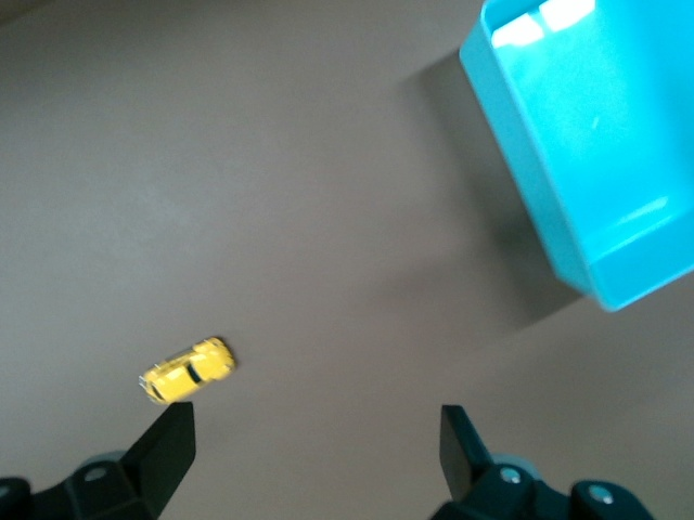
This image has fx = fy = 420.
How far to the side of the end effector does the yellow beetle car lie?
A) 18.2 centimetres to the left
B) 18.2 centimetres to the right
A

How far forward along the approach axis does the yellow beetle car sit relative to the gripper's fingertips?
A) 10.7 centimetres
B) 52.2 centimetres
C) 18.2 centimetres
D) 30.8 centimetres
D

